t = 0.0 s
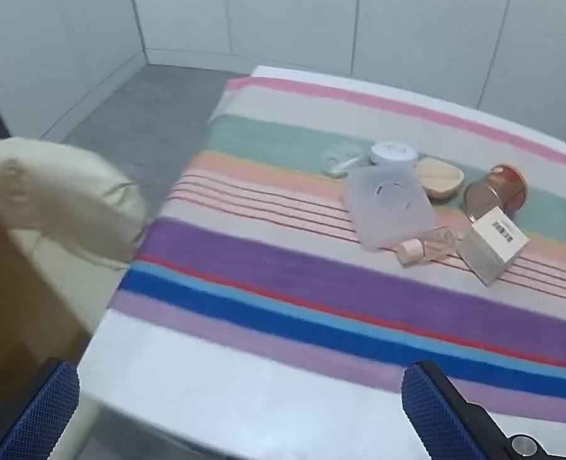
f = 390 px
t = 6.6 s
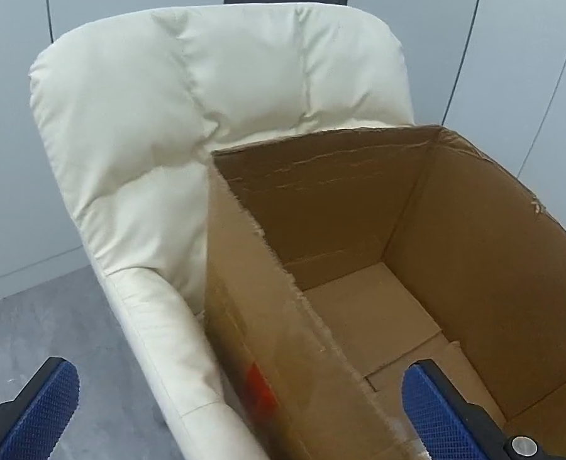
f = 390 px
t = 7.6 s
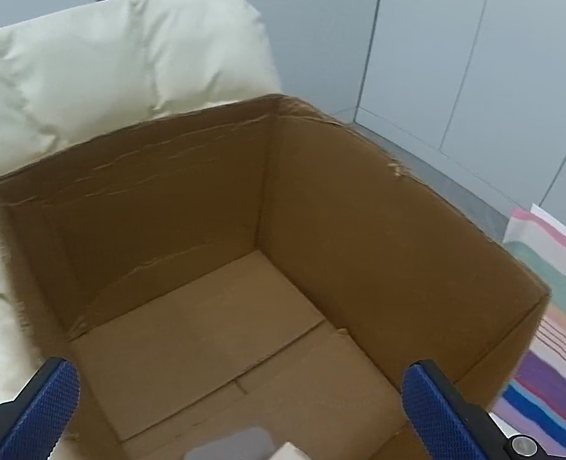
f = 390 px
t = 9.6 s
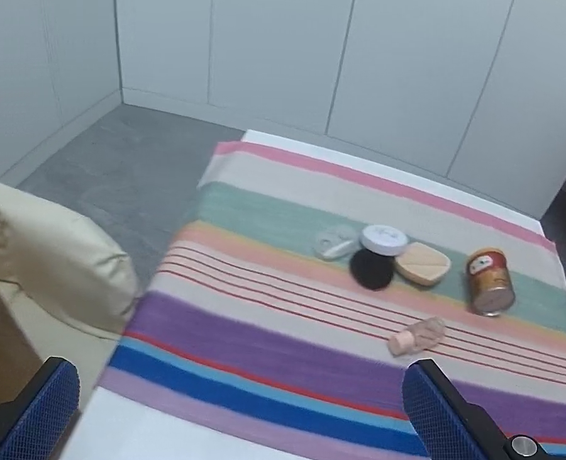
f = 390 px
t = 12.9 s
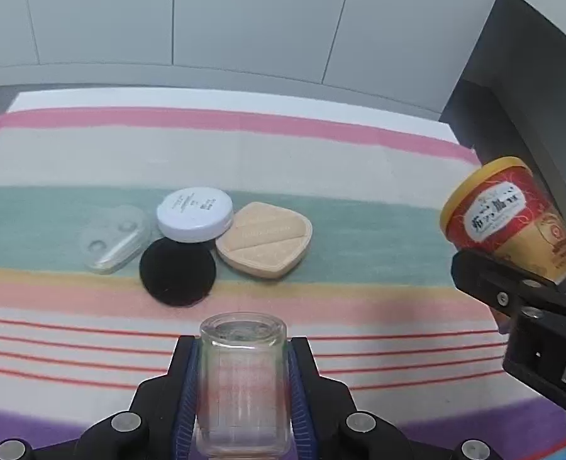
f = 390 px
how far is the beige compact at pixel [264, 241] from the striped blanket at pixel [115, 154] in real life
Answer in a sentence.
A string stretched from the striped blanket at pixel [115, 154] to the beige compact at pixel [264, 241] would measure 164 millimetres.
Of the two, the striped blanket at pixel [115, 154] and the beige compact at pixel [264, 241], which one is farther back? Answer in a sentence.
From the camera's viewpoint, the farther of the striped blanket at pixel [115, 154] and the beige compact at pixel [264, 241] is the striped blanket.
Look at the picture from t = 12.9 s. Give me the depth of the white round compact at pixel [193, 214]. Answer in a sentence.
From the lens, the white round compact at pixel [193, 214] is about 265 millimetres away.
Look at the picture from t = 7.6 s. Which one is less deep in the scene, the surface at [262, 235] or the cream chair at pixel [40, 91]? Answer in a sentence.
In the comparison between the surface at [262, 235] and the cream chair at pixel [40, 91], the closer to the camera is the cream chair at pixel [40, 91].
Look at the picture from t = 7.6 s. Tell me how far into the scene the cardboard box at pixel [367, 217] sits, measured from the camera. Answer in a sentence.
The cardboard box at pixel [367, 217] lies at roughly 333 millimetres from the camera.
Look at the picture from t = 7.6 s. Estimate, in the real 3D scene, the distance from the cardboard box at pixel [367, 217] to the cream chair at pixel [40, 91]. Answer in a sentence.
The segment joining the cardboard box at pixel [367, 217] and the cream chair at pixel [40, 91] has a length of 358 millimetres.
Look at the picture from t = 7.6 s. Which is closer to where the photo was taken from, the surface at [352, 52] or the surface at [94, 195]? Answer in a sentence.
The nearer to the camera, of the surface at [352, 52] and the surface at [94, 195], is the surface at [94, 195].
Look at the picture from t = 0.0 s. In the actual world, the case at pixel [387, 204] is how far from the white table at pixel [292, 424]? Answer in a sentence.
In the real scene, the case at pixel [387, 204] and the white table at pixel [292, 424] are separated by 219 millimetres, point to point.
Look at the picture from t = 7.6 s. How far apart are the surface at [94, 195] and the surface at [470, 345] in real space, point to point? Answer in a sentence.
The distance of the surface at [94, 195] from the surface at [470, 345] is about 333 millimetres.
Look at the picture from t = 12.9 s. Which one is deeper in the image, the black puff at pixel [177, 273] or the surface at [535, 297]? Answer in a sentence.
For the surface at [535, 297] versus the black puff at pixel [177, 273], the deeper object is the black puff at pixel [177, 273].
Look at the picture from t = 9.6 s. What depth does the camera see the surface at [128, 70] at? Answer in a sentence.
The distance between the lens and the surface at [128, 70] is 1417 millimetres.
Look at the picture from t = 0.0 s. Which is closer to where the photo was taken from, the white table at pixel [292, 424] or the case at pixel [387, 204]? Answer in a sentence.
When the white table at pixel [292, 424] and the case at pixel [387, 204] are compared by distance to the camera, the closer is the white table.
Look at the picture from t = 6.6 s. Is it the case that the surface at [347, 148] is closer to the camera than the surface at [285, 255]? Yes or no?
yes
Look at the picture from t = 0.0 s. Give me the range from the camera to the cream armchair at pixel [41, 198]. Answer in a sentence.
The cream armchair at pixel [41, 198] has a depth from the camera of 378 millimetres.
